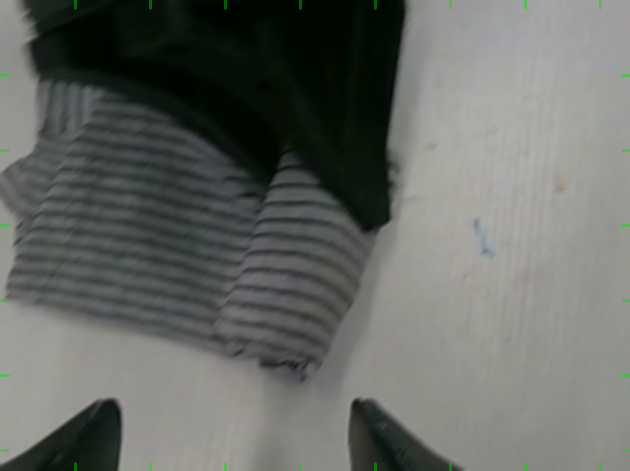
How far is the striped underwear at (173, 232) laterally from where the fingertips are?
left: 3.1 cm

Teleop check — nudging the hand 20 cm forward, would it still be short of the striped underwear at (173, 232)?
no

